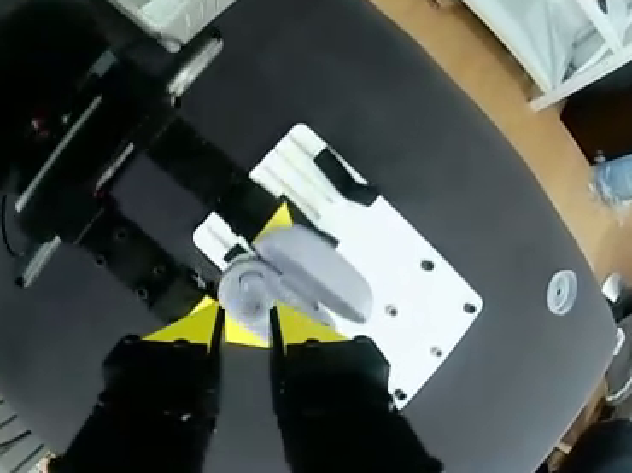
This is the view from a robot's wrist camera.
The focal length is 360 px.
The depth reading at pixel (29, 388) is 294 millimetres.
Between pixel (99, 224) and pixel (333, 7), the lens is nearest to pixel (99, 224).
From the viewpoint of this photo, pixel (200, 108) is 337 millimetres away.
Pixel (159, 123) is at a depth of 115 millimetres.
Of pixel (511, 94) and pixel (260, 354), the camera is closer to pixel (260, 354).
